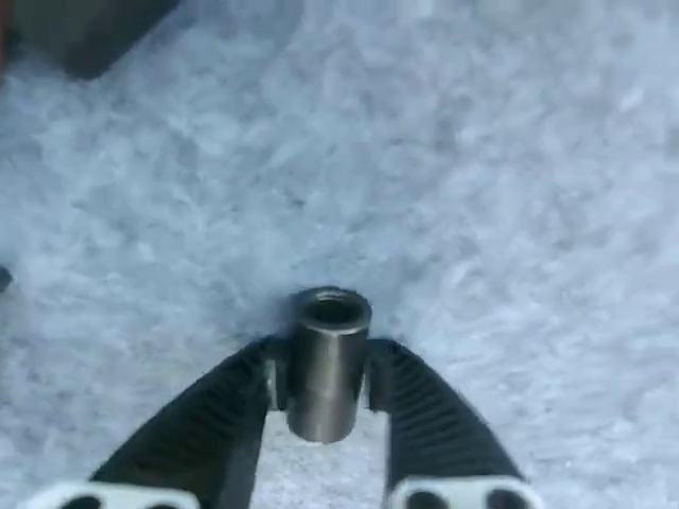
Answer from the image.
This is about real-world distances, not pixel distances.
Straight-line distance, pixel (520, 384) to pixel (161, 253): 4 inches.
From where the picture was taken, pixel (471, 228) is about 4 inches away.
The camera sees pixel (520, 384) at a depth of 5 inches.
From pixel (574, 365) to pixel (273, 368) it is 3 inches.
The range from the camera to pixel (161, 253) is 5 inches.
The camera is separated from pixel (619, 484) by 6 inches.
